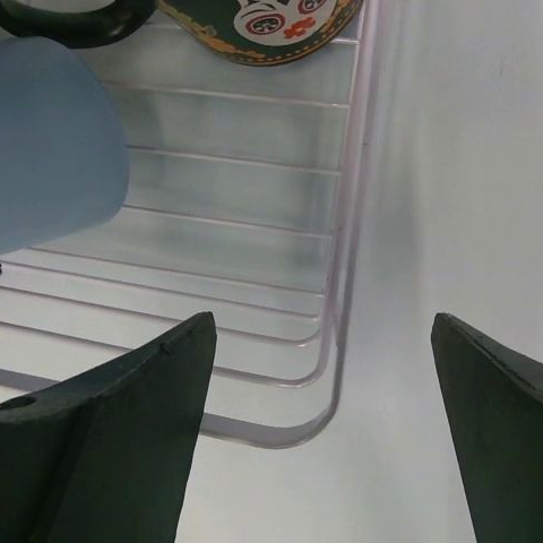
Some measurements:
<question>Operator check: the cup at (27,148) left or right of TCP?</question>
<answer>left</answer>
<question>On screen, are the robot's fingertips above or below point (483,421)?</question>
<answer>above</answer>
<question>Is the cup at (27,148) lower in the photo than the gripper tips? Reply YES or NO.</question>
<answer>NO</answer>
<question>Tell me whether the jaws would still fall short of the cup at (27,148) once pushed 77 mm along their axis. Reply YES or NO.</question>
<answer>NO</answer>
